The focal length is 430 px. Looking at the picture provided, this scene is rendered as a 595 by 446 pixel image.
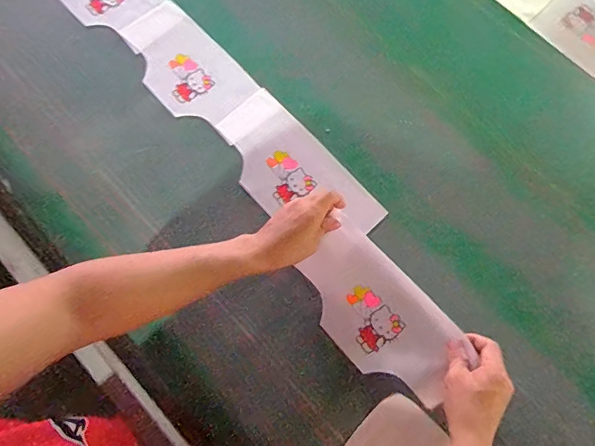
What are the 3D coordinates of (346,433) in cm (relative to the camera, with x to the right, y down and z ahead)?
(6.4, 27.4, 56.0)

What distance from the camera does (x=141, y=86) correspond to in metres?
0.710

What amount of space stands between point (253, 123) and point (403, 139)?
1.211 ft

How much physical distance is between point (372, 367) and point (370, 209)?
0.224 m

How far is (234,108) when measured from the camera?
695 millimetres

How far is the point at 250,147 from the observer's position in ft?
2.217

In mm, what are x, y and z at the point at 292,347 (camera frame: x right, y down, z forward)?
(-6, 171, 588)

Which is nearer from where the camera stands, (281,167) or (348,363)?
(348,363)

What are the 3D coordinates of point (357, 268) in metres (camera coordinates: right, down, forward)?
(0.085, 0.065, 0.606)

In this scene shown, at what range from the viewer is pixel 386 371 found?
1.860 ft

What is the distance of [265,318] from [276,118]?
0.314 meters

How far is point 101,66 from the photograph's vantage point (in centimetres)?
72.1

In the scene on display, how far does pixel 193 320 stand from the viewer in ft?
1.868

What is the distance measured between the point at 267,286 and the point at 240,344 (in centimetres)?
8.6

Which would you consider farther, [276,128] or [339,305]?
[276,128]

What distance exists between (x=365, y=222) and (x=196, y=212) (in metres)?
0.255

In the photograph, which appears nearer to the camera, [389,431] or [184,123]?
[389,431]

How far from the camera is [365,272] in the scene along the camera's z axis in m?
0.604

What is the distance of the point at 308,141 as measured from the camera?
673 millimetres

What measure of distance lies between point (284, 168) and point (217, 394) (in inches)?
13.29

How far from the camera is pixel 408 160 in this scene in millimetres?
917
